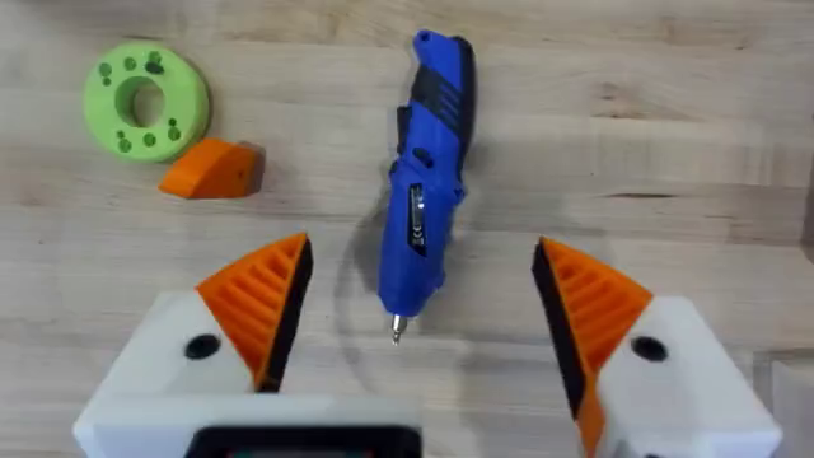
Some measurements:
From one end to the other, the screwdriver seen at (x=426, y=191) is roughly 21 centimetres.
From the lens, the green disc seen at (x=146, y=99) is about 36 centimetres away.
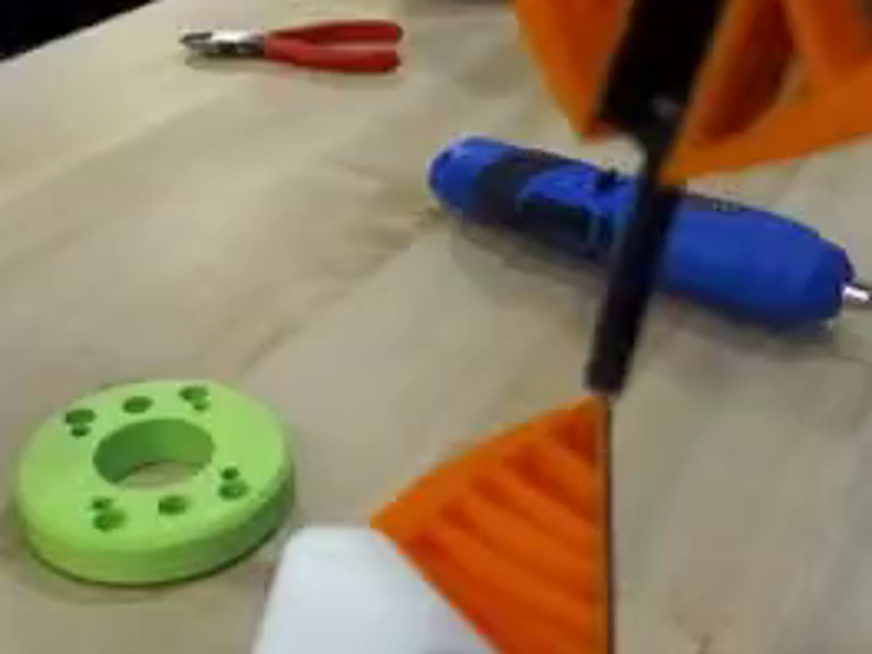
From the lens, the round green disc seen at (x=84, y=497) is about 38 centimetres away.
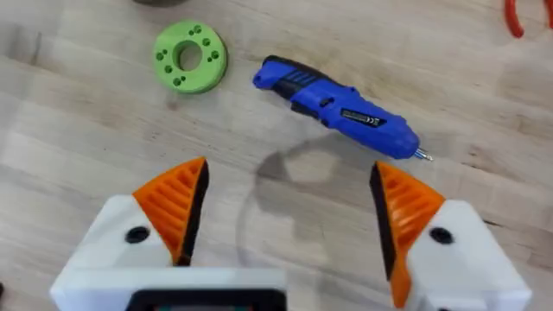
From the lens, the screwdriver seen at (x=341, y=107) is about 35 centimetres away.
